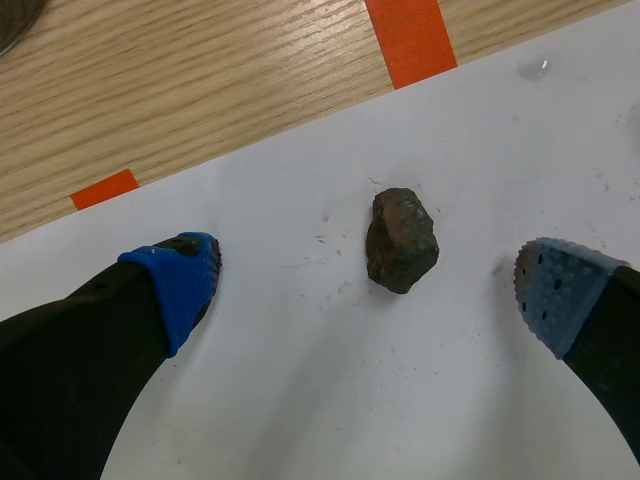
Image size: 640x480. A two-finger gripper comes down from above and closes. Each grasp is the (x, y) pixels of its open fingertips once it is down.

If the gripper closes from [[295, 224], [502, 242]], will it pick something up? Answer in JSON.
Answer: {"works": true}

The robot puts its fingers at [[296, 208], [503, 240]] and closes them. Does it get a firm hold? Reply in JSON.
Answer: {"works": true}

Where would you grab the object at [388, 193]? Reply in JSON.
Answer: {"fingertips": [[334, 237], [463, 244]]}

